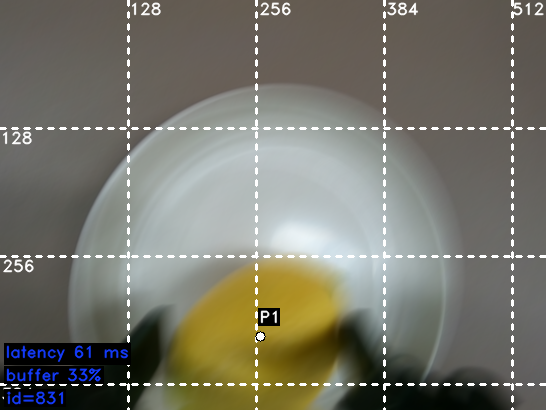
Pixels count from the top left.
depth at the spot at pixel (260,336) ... 13 centimeters.
